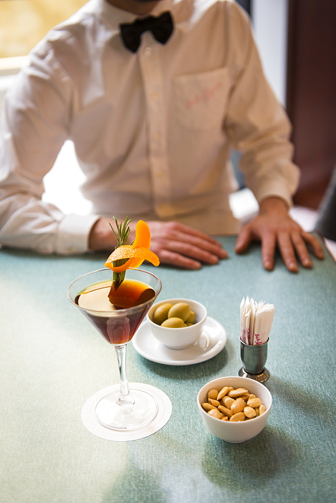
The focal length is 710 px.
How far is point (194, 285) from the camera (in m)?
1.037
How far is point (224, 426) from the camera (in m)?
0.693
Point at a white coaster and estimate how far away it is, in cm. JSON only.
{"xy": [131, 433], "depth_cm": 74.1}
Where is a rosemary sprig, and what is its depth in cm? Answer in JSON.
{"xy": [120, 243], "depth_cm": 75.5}
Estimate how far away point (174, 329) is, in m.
0.828
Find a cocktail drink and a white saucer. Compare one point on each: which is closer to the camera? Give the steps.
Cocktail drink: pixel (118, 333), depth ≈ 73.9 cm
White saucer: pixel (181, 355), depth ≈ 84.4 cm
Comparison: 73.9 < 84.4
Closer to the camera: cocktail drink
